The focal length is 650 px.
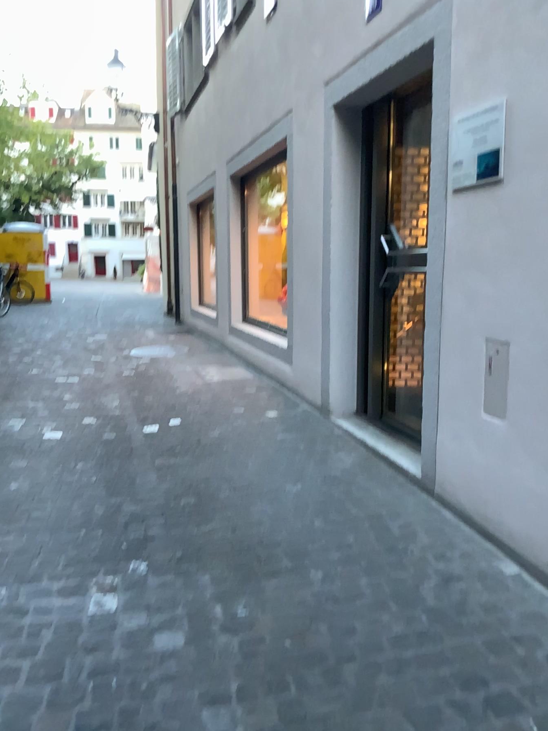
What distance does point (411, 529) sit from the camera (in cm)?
285

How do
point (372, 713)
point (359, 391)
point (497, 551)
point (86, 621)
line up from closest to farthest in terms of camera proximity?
point (372, 713) → point (86, 621) → point (497, 551) → point (359, 391)

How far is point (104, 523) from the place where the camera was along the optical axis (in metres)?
2.98

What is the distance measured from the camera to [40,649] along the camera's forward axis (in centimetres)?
207

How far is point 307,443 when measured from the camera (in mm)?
4108

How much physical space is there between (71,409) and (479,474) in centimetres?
327

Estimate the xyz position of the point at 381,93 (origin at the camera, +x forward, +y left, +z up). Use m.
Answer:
(3.71, -0.61, 1.55)

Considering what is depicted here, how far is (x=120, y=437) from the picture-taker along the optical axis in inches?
169

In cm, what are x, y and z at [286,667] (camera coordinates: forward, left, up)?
(198, -4, -91)

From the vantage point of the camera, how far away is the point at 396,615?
7.32 feet

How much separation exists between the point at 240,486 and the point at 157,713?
1.64 metres

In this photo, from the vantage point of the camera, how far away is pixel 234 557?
2.66 metres

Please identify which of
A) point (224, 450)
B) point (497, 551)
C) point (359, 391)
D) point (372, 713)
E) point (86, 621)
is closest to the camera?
point (372, 713)

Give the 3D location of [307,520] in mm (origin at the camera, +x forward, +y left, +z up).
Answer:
(2976, -153, -701)

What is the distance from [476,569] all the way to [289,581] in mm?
717

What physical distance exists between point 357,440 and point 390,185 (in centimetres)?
159

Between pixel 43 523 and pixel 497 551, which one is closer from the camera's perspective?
pixel 497 551

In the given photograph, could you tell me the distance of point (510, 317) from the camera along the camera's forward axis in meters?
2.47

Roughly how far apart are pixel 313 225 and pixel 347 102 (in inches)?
32.1

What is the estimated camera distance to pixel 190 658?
2034 millimetres

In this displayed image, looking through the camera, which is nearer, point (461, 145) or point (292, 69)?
point (461, 145)

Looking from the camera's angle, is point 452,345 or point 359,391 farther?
point 359,391

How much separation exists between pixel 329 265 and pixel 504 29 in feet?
6.98
